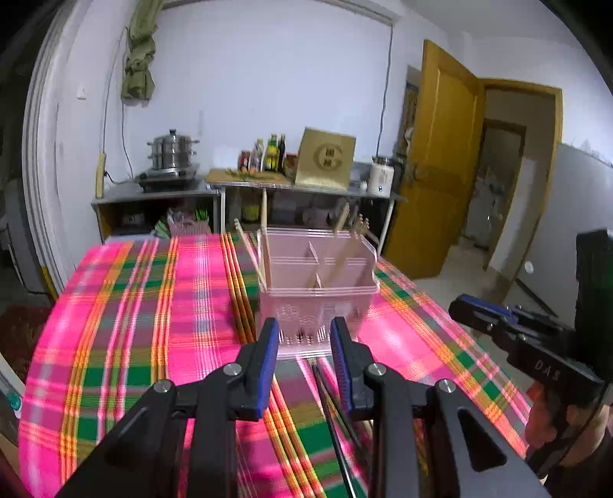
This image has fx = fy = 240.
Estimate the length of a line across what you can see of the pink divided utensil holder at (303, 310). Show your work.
Real span ≈ 17.6 cm
Edges: (315, 355), (321, 230)
Apparent span = √((321 − 315)² + (355 − 230)²) = 125 px
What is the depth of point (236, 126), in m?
1.286
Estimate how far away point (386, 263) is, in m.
0.577
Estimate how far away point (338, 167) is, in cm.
116.5
